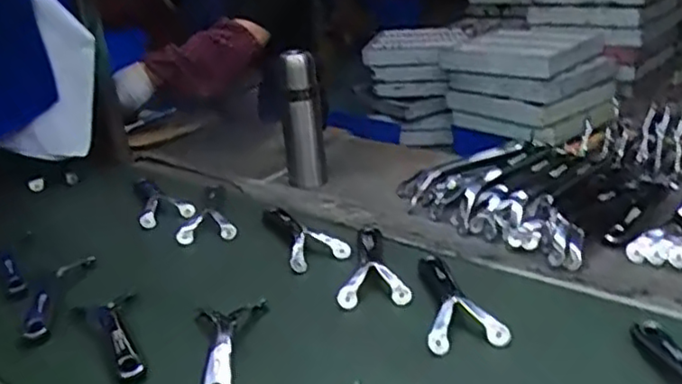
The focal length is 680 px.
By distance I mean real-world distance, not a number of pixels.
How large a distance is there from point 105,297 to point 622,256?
2.196 feet

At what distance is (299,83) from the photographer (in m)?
1.133

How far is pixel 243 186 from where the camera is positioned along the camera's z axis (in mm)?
1220

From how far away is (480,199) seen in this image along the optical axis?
1.010 metres

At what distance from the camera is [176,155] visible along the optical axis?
151.4 centimetres

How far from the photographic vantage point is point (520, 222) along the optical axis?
93.9 cm

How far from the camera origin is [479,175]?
1.081 meters

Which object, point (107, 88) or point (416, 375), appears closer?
point (416, 375)

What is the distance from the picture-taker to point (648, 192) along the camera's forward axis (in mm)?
973

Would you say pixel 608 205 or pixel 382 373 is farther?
pixel 608 205

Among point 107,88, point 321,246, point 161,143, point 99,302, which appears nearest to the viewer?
point 99,302

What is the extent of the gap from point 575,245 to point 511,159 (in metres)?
0.230

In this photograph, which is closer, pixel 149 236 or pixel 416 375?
pixel 416 375

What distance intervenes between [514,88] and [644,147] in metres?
1.367

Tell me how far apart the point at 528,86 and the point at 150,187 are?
73.99 inches

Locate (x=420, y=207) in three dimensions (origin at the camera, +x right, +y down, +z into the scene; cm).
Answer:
(12.7, 2.5, 107.2)

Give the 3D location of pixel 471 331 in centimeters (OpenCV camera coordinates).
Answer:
(14.5, 15.5, 75.1)

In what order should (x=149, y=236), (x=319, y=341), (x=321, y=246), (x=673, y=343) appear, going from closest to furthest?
(x=673, y=343), (x=319, y=341), (x=321, y=246), (x=149, y=236)

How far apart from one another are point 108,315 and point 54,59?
25.72 inches

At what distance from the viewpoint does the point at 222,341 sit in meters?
0.775

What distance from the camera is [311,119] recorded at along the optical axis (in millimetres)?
1169

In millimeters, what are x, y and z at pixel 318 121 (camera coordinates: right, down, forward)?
(-39, -126, 1203)

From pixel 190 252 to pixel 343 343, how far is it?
355 mm
